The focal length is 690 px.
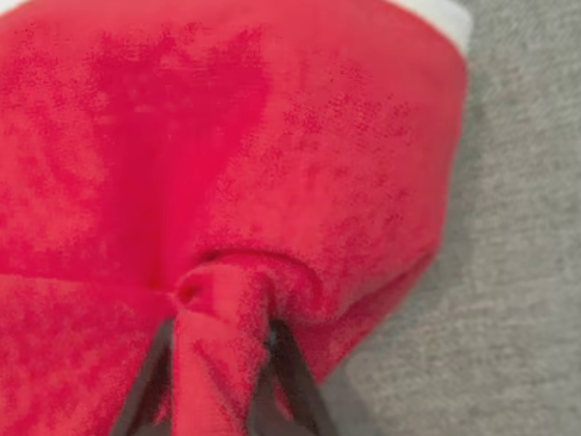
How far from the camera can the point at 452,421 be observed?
99mm

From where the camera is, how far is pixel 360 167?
0.094m

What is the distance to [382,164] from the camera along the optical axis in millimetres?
94

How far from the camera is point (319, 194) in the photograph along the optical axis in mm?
92

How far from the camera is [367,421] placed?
4.01 inches

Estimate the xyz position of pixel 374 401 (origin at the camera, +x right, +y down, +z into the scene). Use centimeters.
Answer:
(1.2, 2.7, 10.3)

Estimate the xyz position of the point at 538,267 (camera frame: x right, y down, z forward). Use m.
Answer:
(0.035, 0.007, 0.104)

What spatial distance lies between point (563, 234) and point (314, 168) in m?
0.038

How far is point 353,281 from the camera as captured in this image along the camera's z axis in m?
0.096

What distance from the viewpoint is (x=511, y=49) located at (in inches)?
4.63

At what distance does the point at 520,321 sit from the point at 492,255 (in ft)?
0.034

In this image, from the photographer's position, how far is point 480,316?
103 mm

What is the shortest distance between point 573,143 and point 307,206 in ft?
0.143

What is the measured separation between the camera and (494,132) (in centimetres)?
11.3

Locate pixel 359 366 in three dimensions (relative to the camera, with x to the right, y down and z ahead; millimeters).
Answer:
(10, 22, 105)
